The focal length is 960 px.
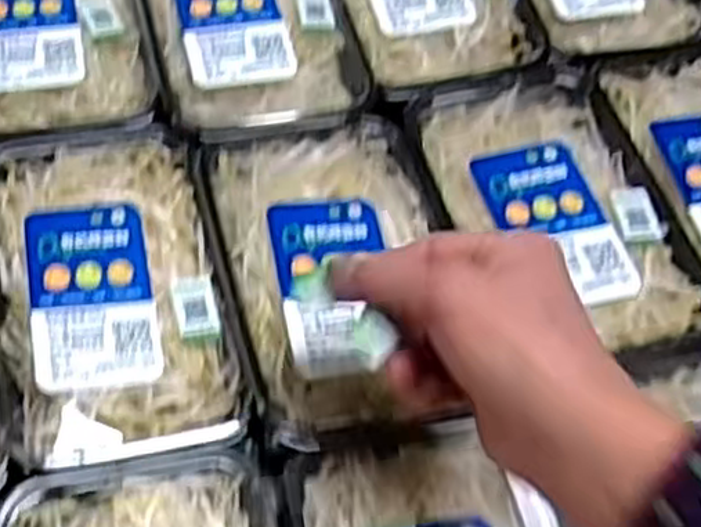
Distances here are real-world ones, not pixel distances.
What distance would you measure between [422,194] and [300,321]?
0.364 feet

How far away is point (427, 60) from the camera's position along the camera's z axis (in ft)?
1.896

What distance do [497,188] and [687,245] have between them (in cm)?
10.1

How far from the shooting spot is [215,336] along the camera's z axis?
473 millimetres

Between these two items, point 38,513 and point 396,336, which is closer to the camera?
point 396,336

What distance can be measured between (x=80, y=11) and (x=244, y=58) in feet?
0.337

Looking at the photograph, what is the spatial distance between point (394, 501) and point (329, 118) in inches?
8.50

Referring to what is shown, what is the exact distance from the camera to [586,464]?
32.4 cm

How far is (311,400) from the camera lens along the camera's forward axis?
0.463 meters

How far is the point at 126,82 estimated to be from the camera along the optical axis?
21.12 inches

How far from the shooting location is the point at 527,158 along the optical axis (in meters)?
0.544

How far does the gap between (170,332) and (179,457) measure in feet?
0.199

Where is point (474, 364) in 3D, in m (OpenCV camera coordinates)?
(0.042, 0.034, 0.340)

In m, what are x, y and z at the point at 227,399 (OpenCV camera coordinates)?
(-0.060, 0.066, 0.467)

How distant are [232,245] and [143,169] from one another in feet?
0.227

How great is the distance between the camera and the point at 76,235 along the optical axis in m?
0.474

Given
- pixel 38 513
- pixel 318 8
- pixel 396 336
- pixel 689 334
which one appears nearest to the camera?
pixel 396 336

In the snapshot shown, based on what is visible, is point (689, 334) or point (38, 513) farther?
point (689, 334)

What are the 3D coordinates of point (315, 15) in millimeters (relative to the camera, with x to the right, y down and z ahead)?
(-21, -146, 565)

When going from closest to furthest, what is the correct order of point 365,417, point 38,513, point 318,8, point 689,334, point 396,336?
point 396,336
point 38,513
point 365,417
point 689,334
point 318,8

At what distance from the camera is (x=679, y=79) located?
23.92 inches

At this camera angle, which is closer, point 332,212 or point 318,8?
point 332,212

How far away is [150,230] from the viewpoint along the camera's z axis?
0.495 m
